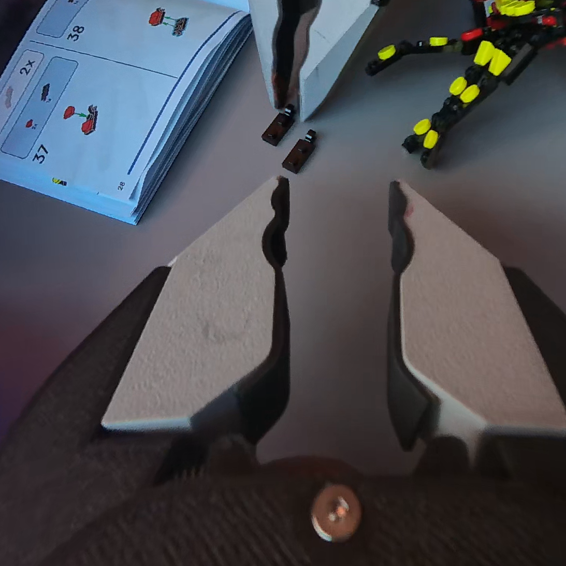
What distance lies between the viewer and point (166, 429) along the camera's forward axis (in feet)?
0.229

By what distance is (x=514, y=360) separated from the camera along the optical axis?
2.77 inches

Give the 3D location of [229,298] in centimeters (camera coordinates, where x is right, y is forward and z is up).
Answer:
(-1.0, 8.9, -0.2)

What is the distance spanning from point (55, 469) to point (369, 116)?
0.182 meters

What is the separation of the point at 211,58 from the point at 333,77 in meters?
0.066

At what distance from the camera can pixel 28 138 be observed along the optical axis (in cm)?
21.0

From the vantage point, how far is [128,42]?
0.206m

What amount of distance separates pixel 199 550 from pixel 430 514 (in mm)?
27

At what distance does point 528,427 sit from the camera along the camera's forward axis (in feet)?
0.203

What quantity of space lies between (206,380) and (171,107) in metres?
0.156

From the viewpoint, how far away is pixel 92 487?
65 millimetres

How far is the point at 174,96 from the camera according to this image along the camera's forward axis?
0.629 ft

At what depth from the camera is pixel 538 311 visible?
0.077 metres

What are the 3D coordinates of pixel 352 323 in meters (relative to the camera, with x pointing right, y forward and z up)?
(0.029, 0.169, -0.015)

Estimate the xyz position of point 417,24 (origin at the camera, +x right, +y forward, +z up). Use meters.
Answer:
(0.074, 0.204, 0.144)

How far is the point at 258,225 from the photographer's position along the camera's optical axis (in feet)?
0.352

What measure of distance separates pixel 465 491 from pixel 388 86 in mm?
193
